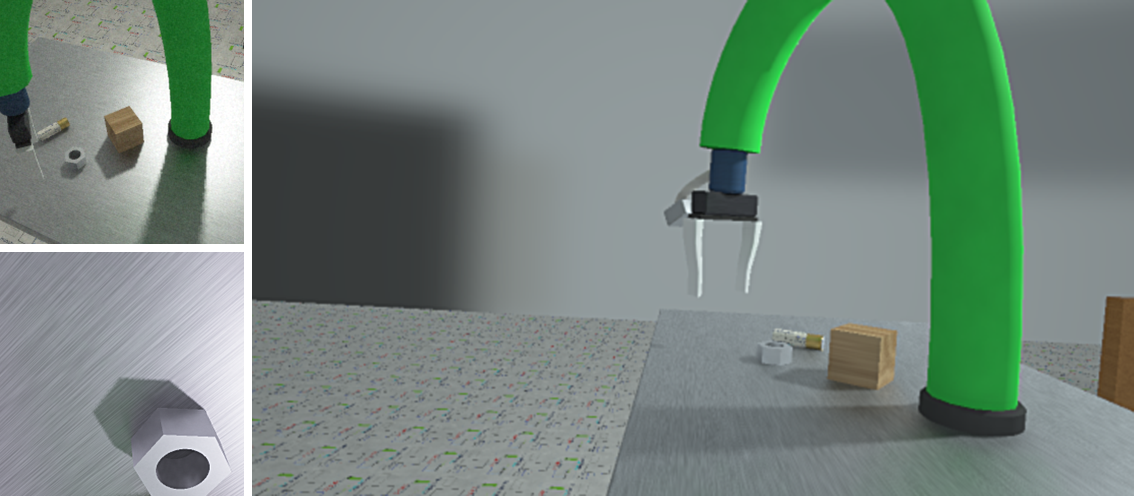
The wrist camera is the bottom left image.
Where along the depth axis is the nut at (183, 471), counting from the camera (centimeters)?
About 21.3 cm from the camera.
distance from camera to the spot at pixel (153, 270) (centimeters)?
17.0 cm from the camera.
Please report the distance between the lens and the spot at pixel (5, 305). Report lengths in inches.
It's about 6.9 in away.
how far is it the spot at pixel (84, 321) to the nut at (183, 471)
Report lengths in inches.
Best guess: 3.5 in.
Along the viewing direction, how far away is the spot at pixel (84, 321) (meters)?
Maybe 0.180 m.
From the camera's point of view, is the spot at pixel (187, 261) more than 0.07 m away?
yes
